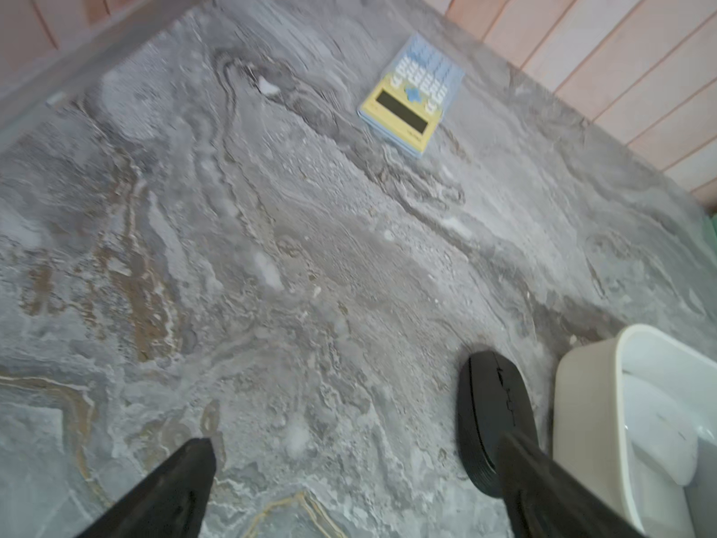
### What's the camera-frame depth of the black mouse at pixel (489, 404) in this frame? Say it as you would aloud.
Twenty-two centimetres.

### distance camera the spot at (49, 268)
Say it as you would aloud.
Eighteen centimetres.

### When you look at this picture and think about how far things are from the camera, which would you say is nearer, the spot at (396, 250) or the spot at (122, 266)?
The spot at (122, 266).

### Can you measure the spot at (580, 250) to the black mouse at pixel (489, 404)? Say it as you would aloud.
Twenty-four centimetres.

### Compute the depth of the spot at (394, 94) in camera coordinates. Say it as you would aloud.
Thirty-three centimetres.

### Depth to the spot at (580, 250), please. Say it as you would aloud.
Thirty-six centimetres.

